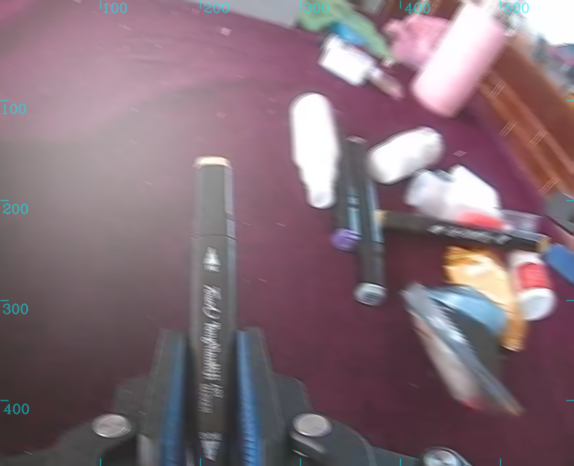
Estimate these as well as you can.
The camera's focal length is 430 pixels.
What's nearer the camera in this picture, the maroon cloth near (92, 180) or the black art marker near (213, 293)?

The black art marker

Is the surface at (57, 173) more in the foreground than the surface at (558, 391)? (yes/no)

Yes

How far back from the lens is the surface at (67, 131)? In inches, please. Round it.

8 inches

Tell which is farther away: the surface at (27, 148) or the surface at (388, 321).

The surface at (388, 321)

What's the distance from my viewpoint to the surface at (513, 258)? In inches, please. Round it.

12 inches

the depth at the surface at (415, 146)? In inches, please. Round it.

13 inches

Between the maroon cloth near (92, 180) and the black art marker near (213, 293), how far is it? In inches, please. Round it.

5 inches

